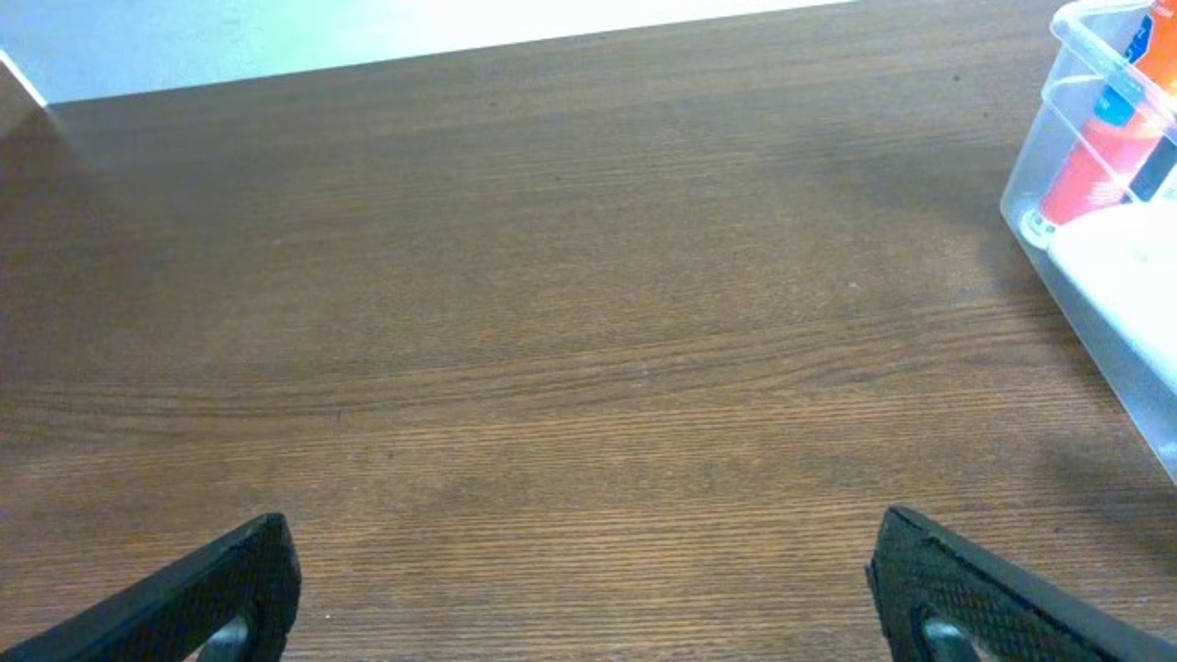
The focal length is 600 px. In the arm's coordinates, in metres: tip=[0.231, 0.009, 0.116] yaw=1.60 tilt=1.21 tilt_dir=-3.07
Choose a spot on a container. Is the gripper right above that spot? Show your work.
Container: pixel (1089, 76)
Where the gripper would land: below the picture
Error right in the picture ≈ 0.205 m
Error up in the picture ≈ 0.205 m
Picture right, in the arm's axes = (cos(yaw), sin(yaw)) = (cos(1.60), sin(1.60)) = (-0.029, 1.000)
Picture up, in the arm's axes = (-sin(yaw), cos(yaw)) = (-1.000, -0.029)
Move = error right * picture right + error up * picture up = 0.205 * (-0.029, 1.000) + 0.205 * (-1.000, -0.029) = (-0.211, 0.199) m
Target = tip + move = (0.231, 0.009) + (-0.211, 0.199) = (0.020, 0.208) m
Distance to move = sqrt((-0.211)^2 + 0.199^2) = 0.290 m
Lined up (within 0.02 m)? 0.290 >= 0.02, so no
